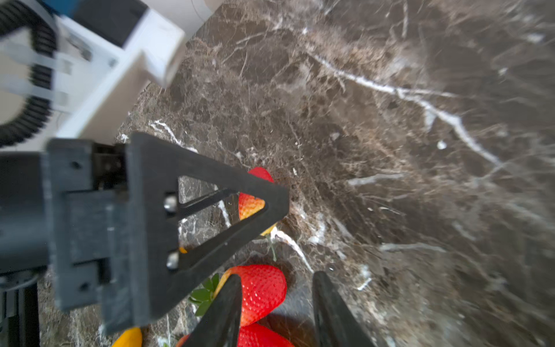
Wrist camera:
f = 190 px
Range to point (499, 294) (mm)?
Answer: 123 mm
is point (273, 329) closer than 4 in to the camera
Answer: no
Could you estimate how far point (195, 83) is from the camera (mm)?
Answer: 284 mm
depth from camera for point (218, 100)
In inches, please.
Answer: 10.1 in
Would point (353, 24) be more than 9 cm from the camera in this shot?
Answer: yes
